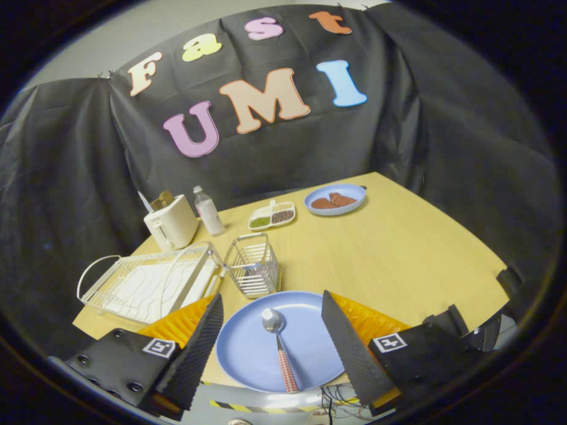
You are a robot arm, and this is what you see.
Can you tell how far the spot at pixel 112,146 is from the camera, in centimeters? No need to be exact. 78
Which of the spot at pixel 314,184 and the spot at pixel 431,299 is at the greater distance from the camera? spot at pixel 314,184
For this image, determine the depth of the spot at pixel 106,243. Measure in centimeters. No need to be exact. 70
